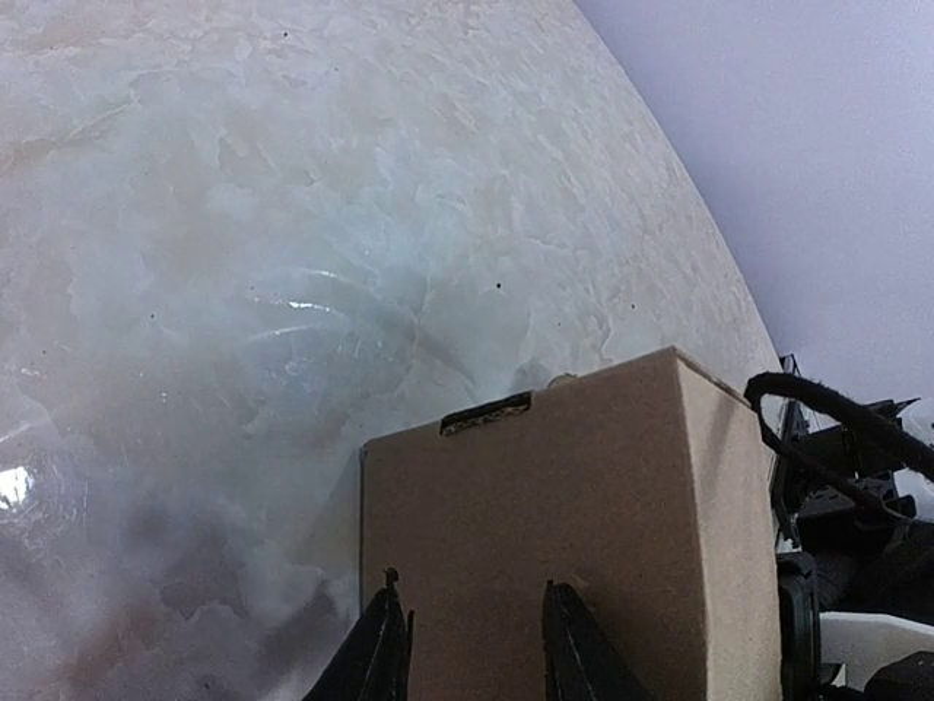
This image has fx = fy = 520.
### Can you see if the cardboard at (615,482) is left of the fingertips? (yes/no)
No

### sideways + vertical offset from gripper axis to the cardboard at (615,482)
Right: 1.1 inches, up: 0.8 inches

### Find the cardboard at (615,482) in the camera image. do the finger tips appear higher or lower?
Lower

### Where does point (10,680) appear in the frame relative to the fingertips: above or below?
Below

